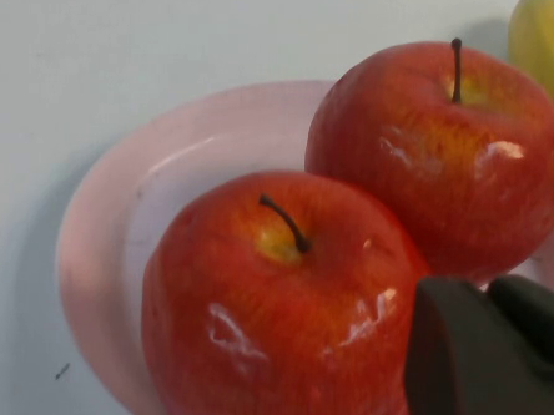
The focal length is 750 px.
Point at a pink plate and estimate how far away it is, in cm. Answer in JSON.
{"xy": [233, 132], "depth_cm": 32.2}
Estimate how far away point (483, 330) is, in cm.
9.2
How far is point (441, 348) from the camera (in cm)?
9.5
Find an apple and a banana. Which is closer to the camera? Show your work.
Apple: pixel (439, 128), depth ~ 21.1 cm
Banana: pixel (547, 38), depth ~ 31.8 cm
Compare the depths: 21.1 < 31.8
Answer: apple
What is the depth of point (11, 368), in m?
0.25
